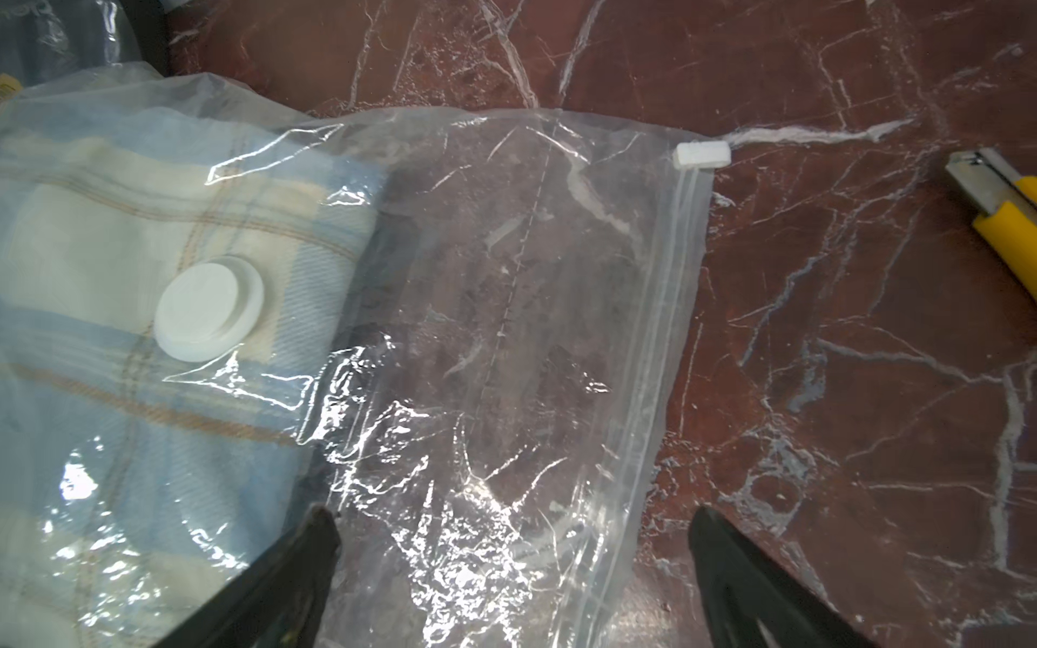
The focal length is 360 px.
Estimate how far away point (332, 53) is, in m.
0.324
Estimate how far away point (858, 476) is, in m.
0.178
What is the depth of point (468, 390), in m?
0.236
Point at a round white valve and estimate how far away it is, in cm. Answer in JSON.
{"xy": [210, 302], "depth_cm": 18.2}
